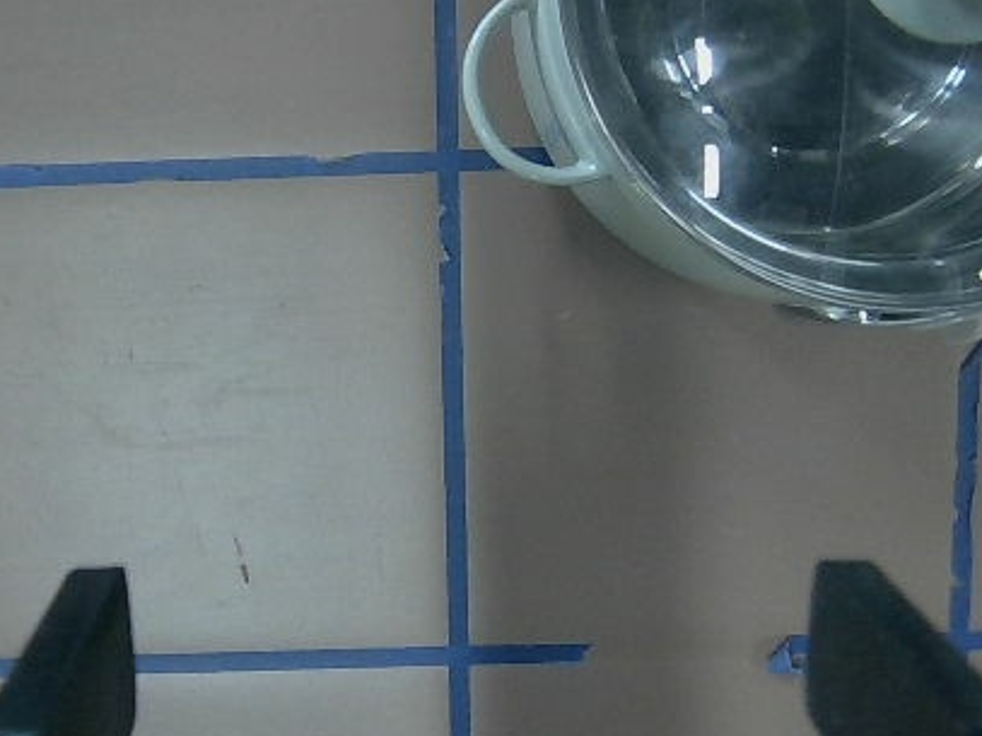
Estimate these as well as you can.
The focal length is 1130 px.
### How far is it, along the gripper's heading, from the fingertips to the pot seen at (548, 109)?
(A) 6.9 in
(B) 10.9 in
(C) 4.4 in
(B) 10.9 in

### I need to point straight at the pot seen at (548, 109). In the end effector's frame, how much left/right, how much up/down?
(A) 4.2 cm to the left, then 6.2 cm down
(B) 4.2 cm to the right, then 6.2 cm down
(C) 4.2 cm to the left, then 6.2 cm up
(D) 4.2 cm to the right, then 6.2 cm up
(D) 4.2 cm to the right, then 6.2 cm up

